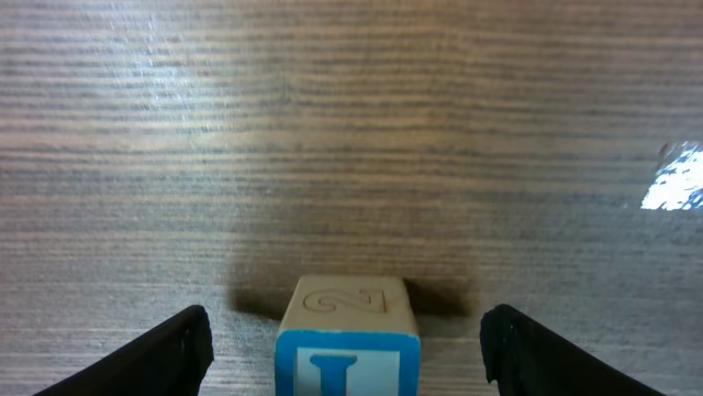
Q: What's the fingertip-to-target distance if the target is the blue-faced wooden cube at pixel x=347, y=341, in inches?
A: Approx. 0.8 in
